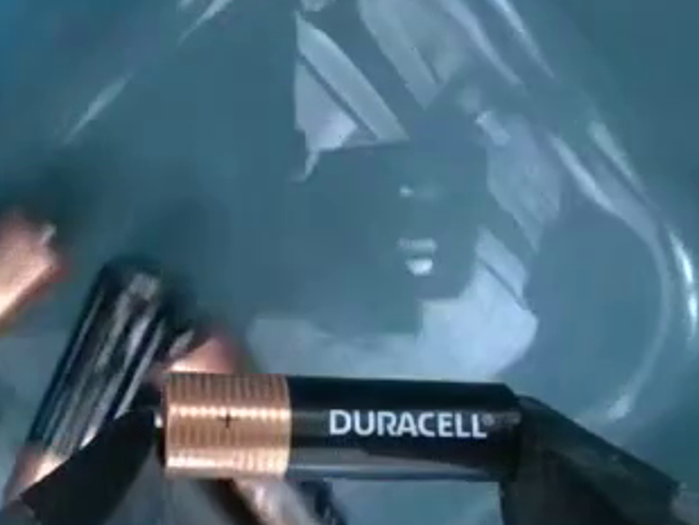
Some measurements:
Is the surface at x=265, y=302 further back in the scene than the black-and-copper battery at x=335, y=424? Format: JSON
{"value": true}
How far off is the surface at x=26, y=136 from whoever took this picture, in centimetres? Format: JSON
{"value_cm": 11.3}
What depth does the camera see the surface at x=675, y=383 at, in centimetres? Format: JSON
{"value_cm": 14.4}
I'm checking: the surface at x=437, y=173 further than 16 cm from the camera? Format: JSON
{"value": false}
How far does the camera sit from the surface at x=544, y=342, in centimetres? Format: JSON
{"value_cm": 14.1}
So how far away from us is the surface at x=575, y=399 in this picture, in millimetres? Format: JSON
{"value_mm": 145}
